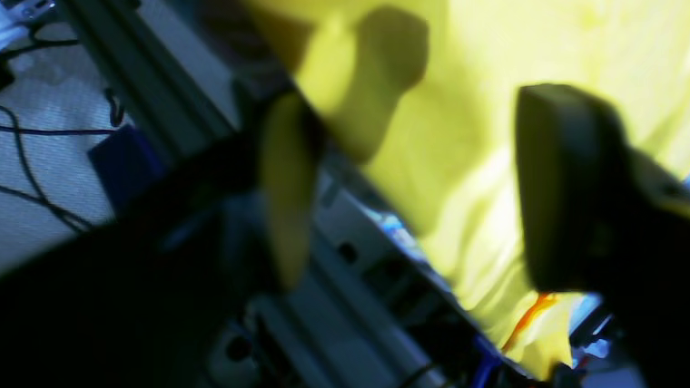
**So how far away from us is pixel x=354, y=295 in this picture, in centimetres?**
31.4 centimetres

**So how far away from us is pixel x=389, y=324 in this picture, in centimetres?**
29.8 centimetres

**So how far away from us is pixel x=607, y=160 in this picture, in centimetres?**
7.6 centimetres

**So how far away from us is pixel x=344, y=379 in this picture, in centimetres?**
29.4 centimetres

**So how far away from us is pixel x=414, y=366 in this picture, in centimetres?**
28.1 centimetres

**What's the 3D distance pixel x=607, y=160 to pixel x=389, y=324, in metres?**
0.238 metres

